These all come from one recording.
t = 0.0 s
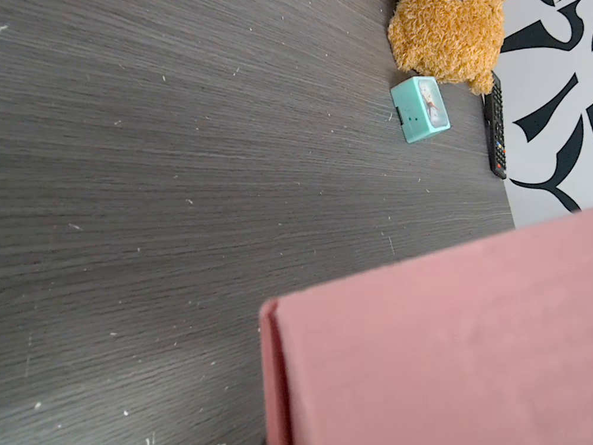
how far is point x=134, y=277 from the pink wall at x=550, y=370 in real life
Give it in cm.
18.4 centimetres
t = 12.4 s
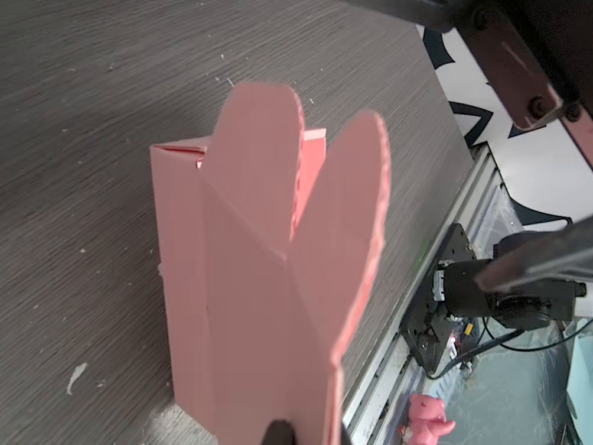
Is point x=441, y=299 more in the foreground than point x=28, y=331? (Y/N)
N
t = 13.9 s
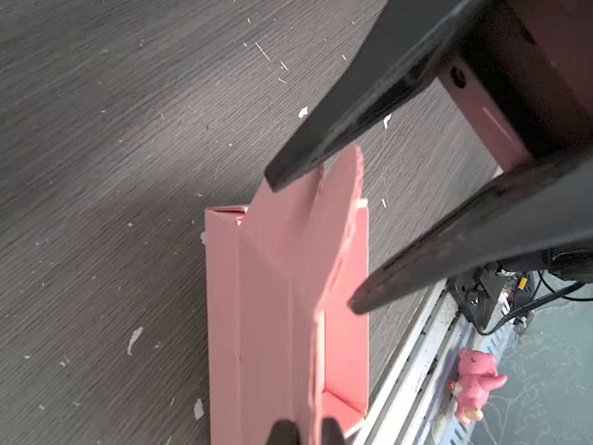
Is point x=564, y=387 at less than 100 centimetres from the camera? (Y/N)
Y
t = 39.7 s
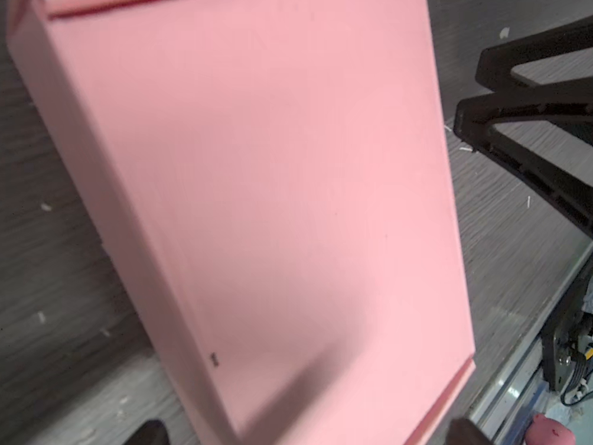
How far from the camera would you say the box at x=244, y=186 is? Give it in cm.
8.5 centimetres
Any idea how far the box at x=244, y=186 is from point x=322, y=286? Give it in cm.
3.4 centimetres
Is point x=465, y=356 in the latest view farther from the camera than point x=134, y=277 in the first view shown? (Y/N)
N
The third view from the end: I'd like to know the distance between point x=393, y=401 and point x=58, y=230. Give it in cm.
33.5 centimetres
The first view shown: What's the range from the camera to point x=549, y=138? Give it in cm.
65.7 centimetres
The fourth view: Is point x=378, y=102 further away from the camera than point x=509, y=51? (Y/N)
N
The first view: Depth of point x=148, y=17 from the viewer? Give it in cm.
23.6 centimetres
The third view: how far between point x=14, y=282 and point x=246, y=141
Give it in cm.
17.0 centimetres
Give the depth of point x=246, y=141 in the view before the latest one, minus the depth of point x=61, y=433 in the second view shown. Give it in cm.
9.3 centimetres
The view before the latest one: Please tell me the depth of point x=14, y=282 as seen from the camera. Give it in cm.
21.4 centimetres
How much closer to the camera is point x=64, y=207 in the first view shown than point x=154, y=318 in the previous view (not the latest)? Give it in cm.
6.8 centimetres
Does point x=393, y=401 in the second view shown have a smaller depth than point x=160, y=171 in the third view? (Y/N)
N
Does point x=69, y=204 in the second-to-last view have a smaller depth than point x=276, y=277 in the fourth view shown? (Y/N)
N
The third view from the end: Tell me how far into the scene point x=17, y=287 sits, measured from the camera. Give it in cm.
21.2 centimetres
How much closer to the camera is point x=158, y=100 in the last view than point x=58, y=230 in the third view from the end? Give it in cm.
15.7 centimetres
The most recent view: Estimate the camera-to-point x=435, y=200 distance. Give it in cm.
13.0 centimetres
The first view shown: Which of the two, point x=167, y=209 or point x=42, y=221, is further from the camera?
point x=167, y=209
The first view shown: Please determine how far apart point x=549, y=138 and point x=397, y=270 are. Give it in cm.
72.9 centimetres
